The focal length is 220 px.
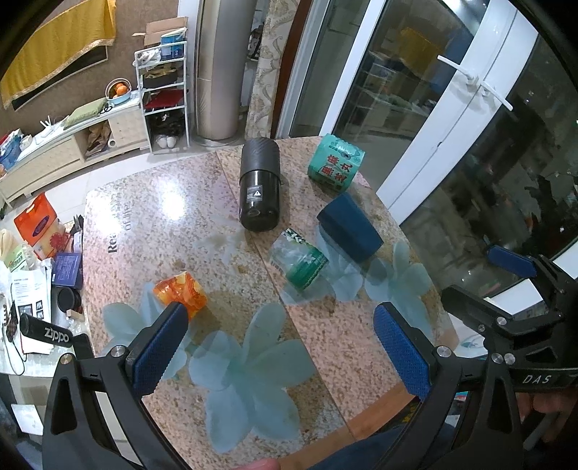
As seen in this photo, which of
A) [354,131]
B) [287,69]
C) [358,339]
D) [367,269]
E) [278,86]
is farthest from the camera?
[354,131]

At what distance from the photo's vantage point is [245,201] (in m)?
0.34

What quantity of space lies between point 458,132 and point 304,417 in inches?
32.18

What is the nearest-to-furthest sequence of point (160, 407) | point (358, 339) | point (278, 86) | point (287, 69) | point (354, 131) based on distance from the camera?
1. point (160, 407)
2. point (358, 339)
3. point (287, 69)
4. point (278, 86)
5. point (354, 131)

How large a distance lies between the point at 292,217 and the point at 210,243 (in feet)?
0.53

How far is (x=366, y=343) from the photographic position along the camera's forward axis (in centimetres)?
32.5

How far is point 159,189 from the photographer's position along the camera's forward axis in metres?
0.39

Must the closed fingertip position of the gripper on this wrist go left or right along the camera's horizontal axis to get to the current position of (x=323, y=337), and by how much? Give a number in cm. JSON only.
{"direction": "right", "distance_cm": 6.1}

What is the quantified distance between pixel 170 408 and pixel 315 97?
6.182 ft

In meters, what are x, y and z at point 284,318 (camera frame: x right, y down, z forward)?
(-0.001, 0.119, 0.323)

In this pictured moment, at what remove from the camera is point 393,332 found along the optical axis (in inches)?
3.41

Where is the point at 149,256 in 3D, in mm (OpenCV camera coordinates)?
(-225, 27, 322)

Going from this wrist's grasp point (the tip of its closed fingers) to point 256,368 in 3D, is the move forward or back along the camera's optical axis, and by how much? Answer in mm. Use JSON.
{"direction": "forward", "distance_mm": 147}

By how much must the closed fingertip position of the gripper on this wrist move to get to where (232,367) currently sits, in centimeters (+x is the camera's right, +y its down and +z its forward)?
(-7.3, 14.5, 14.1)

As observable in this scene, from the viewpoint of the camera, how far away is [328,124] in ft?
3.52

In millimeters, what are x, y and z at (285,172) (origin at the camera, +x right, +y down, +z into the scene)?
(1, -148, 474)

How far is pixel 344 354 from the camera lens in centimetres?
31.0

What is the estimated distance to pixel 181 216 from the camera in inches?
14.59

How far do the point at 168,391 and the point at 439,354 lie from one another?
329mm

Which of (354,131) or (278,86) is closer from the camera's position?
(278,86)

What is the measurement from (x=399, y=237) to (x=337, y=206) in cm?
20.0

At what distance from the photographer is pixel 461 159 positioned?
50.3cm

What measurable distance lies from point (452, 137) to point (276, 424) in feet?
2.77

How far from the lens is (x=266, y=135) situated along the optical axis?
157.0 centimetres

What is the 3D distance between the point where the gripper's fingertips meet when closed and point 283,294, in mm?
218

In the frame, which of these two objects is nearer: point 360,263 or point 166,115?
point 360,263

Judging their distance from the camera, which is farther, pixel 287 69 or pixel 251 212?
pixel 287 69
